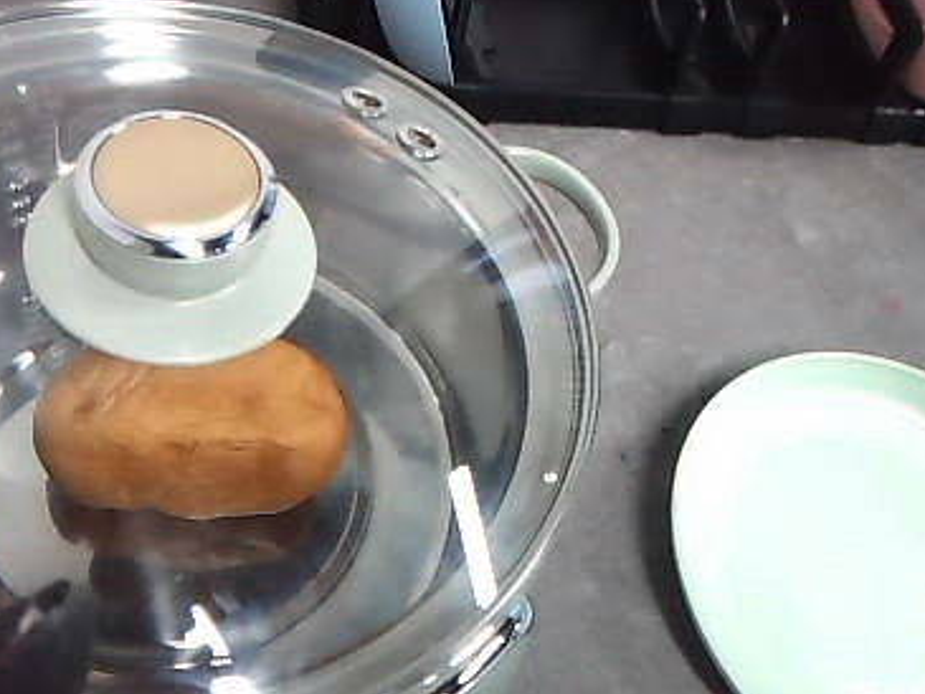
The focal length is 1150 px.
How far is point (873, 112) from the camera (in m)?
0.654
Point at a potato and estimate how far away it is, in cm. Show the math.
Location: (236, 436)
Endpoints: (37, 440), (345, 423)
Size in the image = √((345 - 37)² + (440 - 423)²) = 308 px
Physical size ≈ 9.4 cm
Depth = focal length × physical size / size in the image = 1150 × 9.4 / 308 = 35.1 cm
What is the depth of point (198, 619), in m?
0.372
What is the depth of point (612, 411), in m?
0.516
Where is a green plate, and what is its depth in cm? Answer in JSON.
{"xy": [840, 479], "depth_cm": 52.1}
